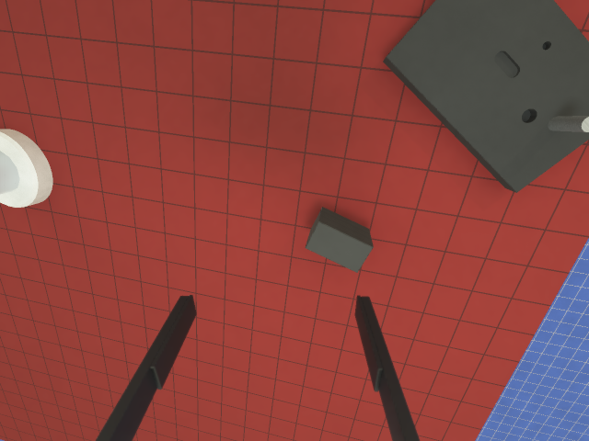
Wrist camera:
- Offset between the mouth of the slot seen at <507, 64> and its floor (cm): 0.3
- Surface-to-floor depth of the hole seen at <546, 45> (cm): 0.6
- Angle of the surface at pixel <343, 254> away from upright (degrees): 90
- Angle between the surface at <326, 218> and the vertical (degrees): 0
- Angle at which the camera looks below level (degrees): 68
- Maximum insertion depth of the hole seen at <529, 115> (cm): 0.8
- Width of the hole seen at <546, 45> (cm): 0.5
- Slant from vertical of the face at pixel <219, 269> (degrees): 90
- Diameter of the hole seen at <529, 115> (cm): 1.0
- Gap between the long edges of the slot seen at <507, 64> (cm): 0.9
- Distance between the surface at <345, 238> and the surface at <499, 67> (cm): 17.2
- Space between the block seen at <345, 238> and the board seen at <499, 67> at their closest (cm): 11.2
